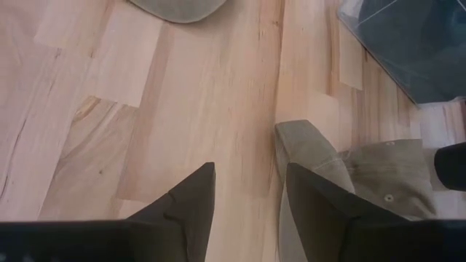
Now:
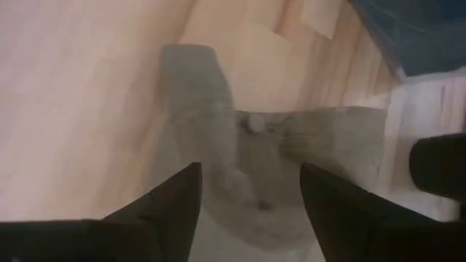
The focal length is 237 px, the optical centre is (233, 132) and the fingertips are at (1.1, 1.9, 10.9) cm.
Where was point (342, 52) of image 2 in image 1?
[371, 96]
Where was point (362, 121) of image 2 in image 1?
[409, 149]
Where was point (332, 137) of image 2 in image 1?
[394, 164]
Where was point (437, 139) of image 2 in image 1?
[453, 149]
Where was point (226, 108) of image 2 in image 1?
[340, 161]
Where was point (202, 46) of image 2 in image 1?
[302, 121]
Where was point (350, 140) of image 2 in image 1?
[407, 165]
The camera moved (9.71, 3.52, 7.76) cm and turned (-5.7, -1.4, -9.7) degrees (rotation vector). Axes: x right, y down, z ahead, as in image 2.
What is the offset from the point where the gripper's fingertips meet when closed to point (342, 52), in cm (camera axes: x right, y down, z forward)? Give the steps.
In image 1: (371, 96)
Lens distortion: small
With the camera's turn undone = (371, 96) rotated by (5.7, 1.4, 9.7) degrees = (387, 96)
Disparity in x = 387 − 342 = 45 px
Pixels from centre = 387 − 233 = 154 px
Depth = (focal length × move right − pixels from centre × move ahead) / disparity = (237 × 9.71 − 154 × 7.76) / 45 = (2301.27 − 1195.04) / 45 = 1106.23 / 45 = 24.6 cm
Right of the camera ≈ 11.5 cm
Down from the camera ≈ -8.4 cm
Offset = (right, down, depth) − fingertips = (11.5, -8.4, 24.6) − (1.1, 1.9, 10.9) = (10.4, -10.3, 13.7) cm
Between the fingers? no
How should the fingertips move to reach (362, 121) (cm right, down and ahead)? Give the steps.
In image 1: (409, 149)
Lens distortion: small
With the camera's turn undone = (409, 149) rotated by (5.7, 1.4, 9.7) degrees = (413, 156)
Disparity in x = 413 − 362 = 51 px
Pixels from centre = 413 − 233 = 180 px
Depth = (focal length × move right − pixels from centre × move ahead) / disparity = (237 × 9.71 − 180 × 7.76) / 51 = (2301.27 − 1396.8) / 51 = 904.47 / 51 = 17.7 cm
Right of the camera = (x − centre x) × depth / focal length = (362 − 233) × 17.7 / 237 = 9.6 cm
Down from the camera = (y − centre y) × depth / focal length = (121 − 132) × 17.7 / 237 = -0.8 cm
Offset = (right, down, depth) − fingertips = (9.6, -0.8, 17.7) − (1.1, 1.9, 10.9) = (8.5, -2.7, 6.8) cm
Between the fingers? no
